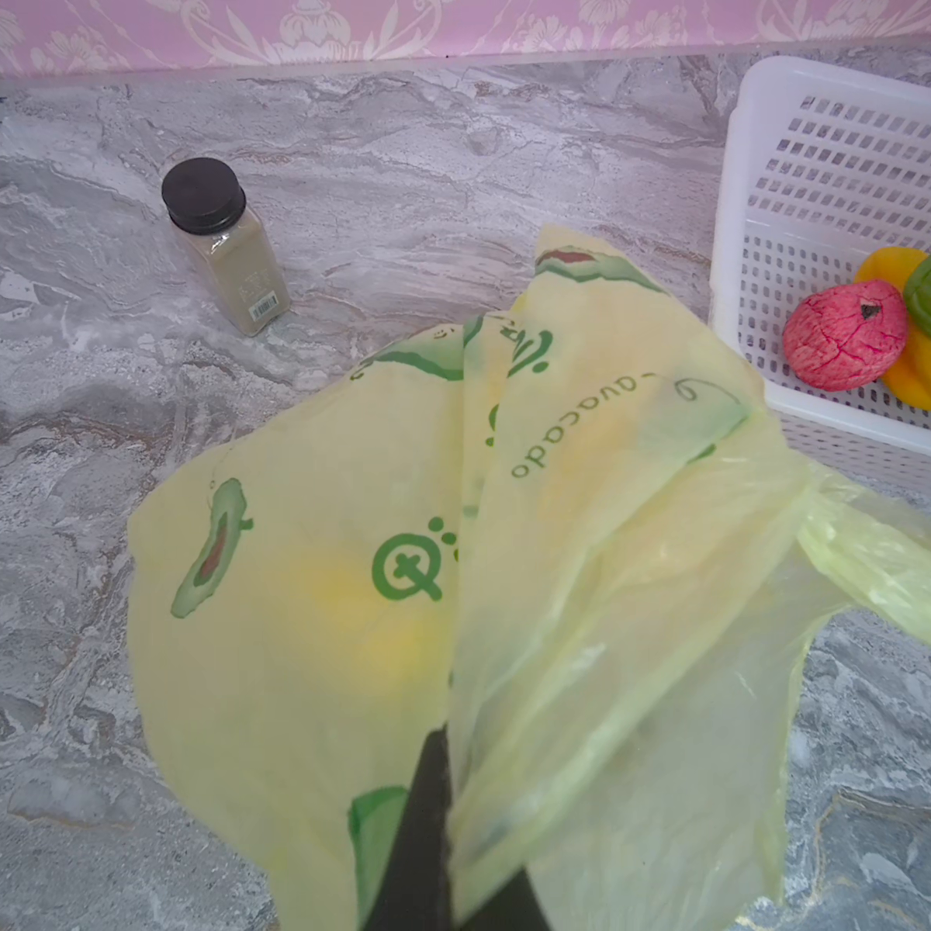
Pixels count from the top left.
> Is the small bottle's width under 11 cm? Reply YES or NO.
YES
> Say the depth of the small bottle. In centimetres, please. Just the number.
30.3
